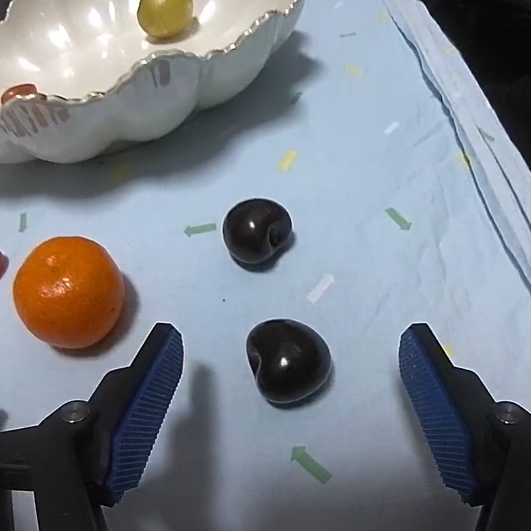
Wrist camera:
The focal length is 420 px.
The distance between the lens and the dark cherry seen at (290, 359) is 12.3cm.
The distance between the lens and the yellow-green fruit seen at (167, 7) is 29.2cm.
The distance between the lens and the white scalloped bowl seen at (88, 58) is 31.5cm.
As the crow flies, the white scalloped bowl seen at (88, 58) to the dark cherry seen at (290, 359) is 31.8cm.
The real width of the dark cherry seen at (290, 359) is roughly 2.5cm.
